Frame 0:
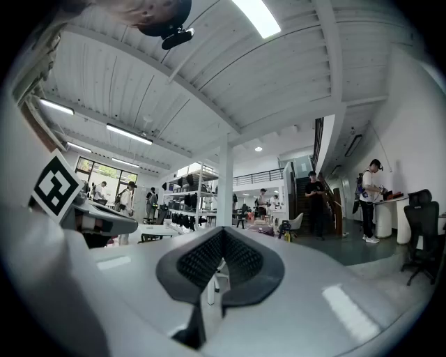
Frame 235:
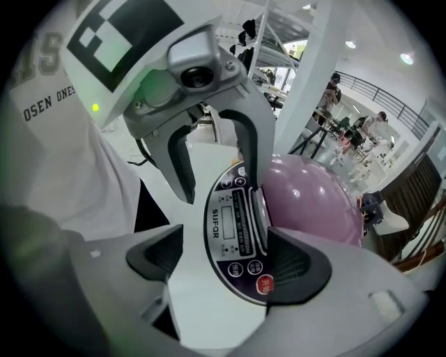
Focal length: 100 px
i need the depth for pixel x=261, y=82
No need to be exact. ~114 centimeters.
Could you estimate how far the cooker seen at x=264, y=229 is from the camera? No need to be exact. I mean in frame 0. ~81 centimeters.
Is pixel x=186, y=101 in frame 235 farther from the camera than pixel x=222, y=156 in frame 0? No.
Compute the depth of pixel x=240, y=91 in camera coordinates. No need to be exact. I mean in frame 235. ~8 centimeters.
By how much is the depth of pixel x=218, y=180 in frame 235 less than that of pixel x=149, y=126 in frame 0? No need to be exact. 197 centimeters.
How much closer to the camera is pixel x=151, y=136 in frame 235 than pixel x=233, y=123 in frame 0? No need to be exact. 196 centimeters.
